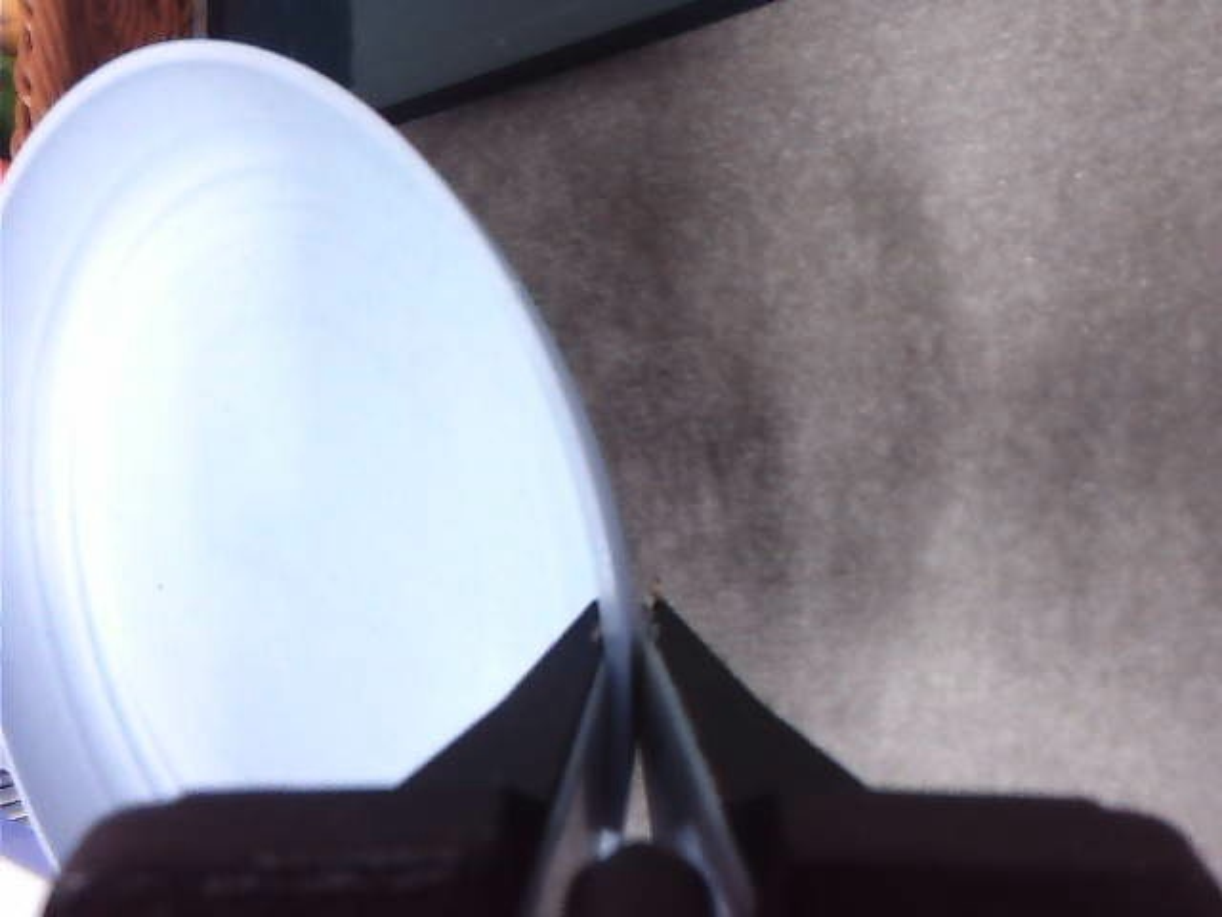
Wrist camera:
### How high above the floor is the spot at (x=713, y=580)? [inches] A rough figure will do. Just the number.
0

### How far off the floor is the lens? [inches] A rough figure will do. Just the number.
7

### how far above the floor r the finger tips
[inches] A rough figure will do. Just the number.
3

